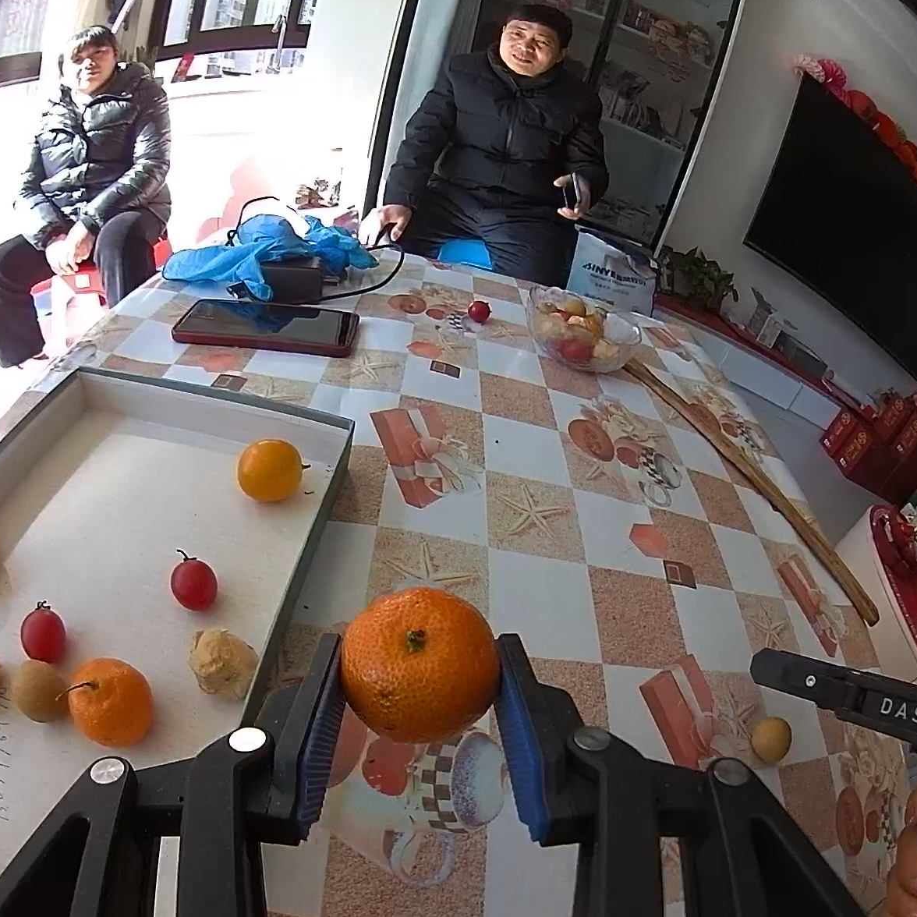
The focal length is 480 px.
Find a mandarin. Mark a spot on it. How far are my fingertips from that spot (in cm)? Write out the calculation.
Where the fingertips would meet: at (417, 653), depth ~ 13.1 cm
Mandarin: at (421, 663), depth ~ 9.8 cm
Forward = object depth - fingertip depth = 9.8 - 13.1 = -3.3 cm
Right of the fingertips ~ 0.1 cm
Down from the fingertips ~ -0.6 cm
Total distance = sqrt(forward**2 + right**2 + down**2) = sqrt((-3.3)**2 + 0.1**2 + (-0.6)**2) = 3.4 cm
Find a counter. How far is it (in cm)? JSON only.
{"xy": [554, 589], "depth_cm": 25.9}
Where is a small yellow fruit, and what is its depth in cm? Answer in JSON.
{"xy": [770, 738], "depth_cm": 19.8}
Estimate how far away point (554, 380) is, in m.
0.418
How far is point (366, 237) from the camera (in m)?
1.028
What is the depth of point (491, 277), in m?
0.585
